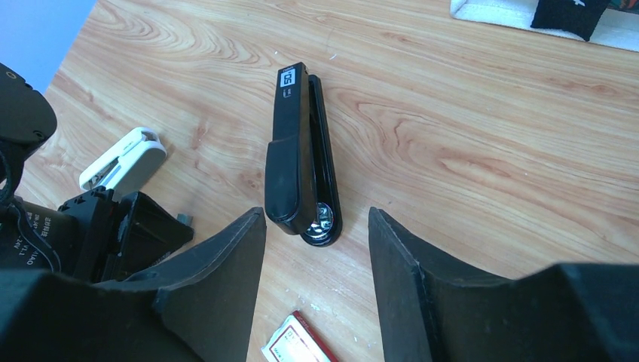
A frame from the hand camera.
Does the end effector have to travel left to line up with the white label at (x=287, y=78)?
yes

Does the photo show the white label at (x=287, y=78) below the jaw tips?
No.

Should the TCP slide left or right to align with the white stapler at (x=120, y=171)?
Left.

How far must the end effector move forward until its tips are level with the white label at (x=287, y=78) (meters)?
Around 0.152 m to go.

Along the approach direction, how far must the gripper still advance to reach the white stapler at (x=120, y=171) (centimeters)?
I'd say 13.5 cm.

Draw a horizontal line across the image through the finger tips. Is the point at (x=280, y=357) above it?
No.

